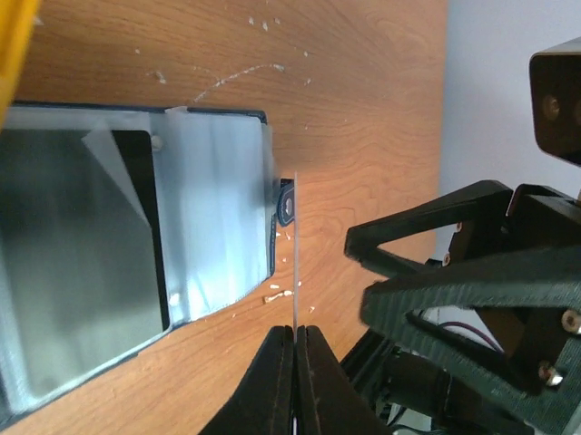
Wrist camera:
Q: Looking at this photo, would you say point (183,254) is nearer to the camera than point (85,350)? Return JSON.
A: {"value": false}
Q: Estimate the real-world distance between point (532,360) and point (85,350). I need it in metres. Round it. Return JSON.
A: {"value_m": 0.16}
Q: How far does point (532,360) lie from the point of view of this shot (metres)? Round it. Return JSON.
A: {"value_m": 0.12}
Q: Tell me the distance from the viewpoint to point (57,97). I need it in metres. Round it. Return JSON.
A: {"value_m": 0.12}
Q: Can you tell if point (565,28) is more than 0.8 meters away from the camera? Return JSON.
A: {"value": false}
Q: please estimate depth for point (428,35)
I need it in metres. Round it. Return JSON.
A: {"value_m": 0.48}
Q: Depth of point (325,227) from the viewer (metres)? Round it. Return JSON.
A: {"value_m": 0.29}
